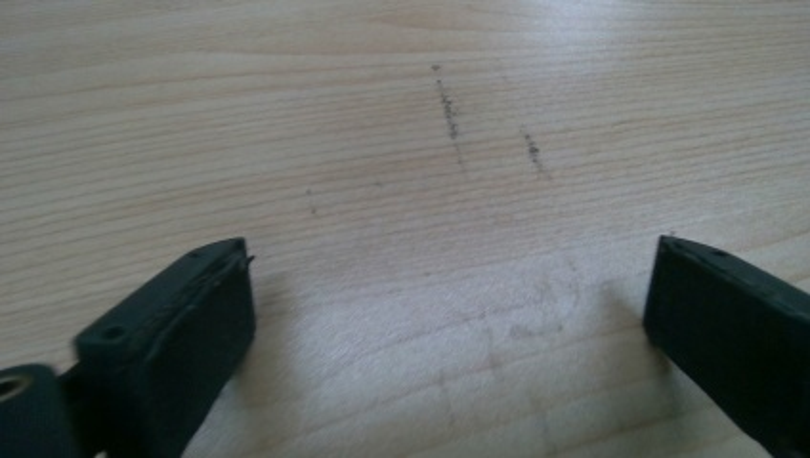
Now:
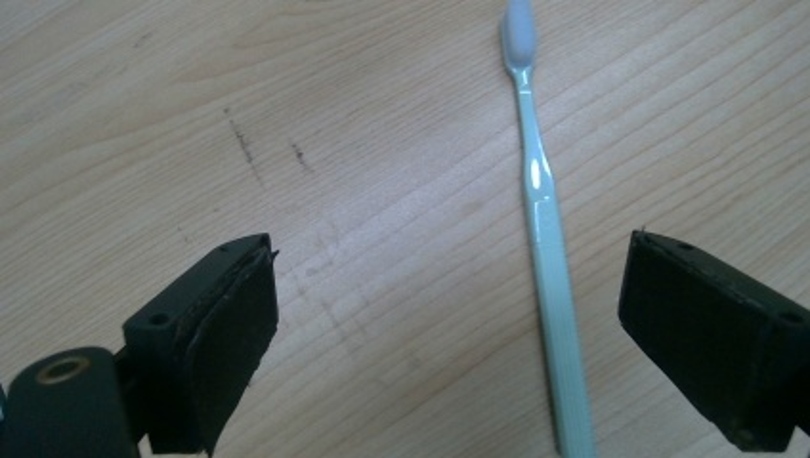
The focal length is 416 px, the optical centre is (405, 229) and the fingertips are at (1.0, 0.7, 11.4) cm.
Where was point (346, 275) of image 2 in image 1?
[584, 359]
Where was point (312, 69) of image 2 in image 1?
[570, 57]
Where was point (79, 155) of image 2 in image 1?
[206, 59]
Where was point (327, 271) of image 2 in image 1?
[550, 341]
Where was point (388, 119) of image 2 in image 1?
[680, 145]
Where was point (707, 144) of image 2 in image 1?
out of view
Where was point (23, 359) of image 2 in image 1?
out of view
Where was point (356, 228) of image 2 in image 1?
[613, 283]
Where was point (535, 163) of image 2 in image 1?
out of view
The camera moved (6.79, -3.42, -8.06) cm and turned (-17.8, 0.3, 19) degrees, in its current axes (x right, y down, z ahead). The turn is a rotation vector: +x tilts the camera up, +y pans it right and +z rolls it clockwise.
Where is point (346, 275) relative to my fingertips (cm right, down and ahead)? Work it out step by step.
Same point in image 1: (584, 359)
Lens distortion: small
Without the rotation = (584, 359) rotated by (17.8, -0.3, -19) degrees = (588, 166)
Parallax in x = 588 - 346 = 242 px
Pixels from centre = 588 - 405 = 183 px
Depth = (focal length * move right - pixels from centre * move ahead) / parallax = (416 * 6.79 - 183 * (-8.06)) / 242 = (2824.64 - (-1474.98)) / 242 = 4299.62 / 242 = 17.8 cm
Right of the camera = (x - centre x) * depth / focal length = (346 - 405) * 17.8 / 416 = -2.5 cm
Down from the camera = (y - centre y) * depth / focal length = (275 - 229) * 17.8 / 416 = 2.0 cm
From the fingertips = (right, down, depth) - fingertips = (-2.5, 2.0, 17.8) - (1.0, 0.7, 11.4) = (-3.5, 1.3, 6.4) cm
Between the fingers? no
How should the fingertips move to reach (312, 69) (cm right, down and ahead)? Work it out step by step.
Same point in image 1: (570, 57)
Lens distortion: small
Without the rotation = (570, 57) rotated by (17.8, -0.3, -19) degrees = (501, -181)
Parallax in y = -181 - 69 = -250 px
Pixels from centre = -181 - 229 = -410 px
Depth = (focal length * move down - pixels from centre * move ahead) / parallax = (416 * (-3.42) - (-410) * (-8.06)) / (-250) = (-1422.72 - 3304.6) / (-250) = -4727.32 / (-250) = 18.9 cm
Right of the camera = (x - centre x) * depth / focal length = (312 - 405) * 18.9 / 416 = -4.2 cm
Down from the camera = (y - centre y) * depth / focal length = (69 - 229) * 18.9 / 416 = -7.3 cm
From the fingertips = (right, down, depth) - fingertips = (-4.2, -7.3, 18.9) - (1.0, 0.7, 11.4) = (-5.2, -8.0, 7.5) cm
Between the fingers? no
